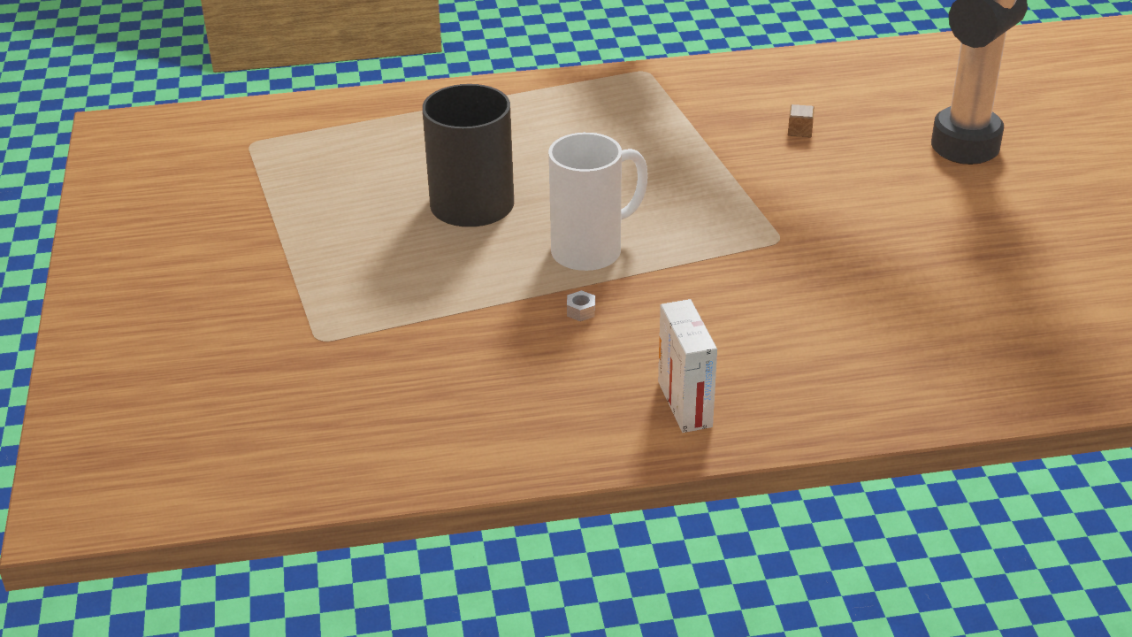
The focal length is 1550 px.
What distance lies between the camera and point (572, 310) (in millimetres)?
1424

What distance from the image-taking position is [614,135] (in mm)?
1682

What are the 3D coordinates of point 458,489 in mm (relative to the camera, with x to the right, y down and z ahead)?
(-87, 138, 1255)

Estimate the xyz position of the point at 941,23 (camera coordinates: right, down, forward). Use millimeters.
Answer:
(938, -737, 3877)

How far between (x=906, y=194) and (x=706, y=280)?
259 millimetres

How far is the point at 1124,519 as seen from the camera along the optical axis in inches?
98.95

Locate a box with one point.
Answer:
(687,365)

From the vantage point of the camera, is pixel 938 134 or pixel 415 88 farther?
pixel 415 88

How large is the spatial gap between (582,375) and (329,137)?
48.8 centimetres

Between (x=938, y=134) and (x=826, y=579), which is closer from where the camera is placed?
(x=938, y=134)

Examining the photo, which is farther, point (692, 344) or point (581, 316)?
point (581, 316)

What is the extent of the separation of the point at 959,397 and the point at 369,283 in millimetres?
553

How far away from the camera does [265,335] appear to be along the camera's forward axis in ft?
4.65

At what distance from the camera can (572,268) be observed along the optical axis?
148.9cm

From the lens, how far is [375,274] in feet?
4.88

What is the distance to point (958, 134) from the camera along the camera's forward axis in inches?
63.41

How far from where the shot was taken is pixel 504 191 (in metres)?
1.54

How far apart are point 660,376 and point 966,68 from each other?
0.50m

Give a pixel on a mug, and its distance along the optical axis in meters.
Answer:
(469, 154), 1.496 meters
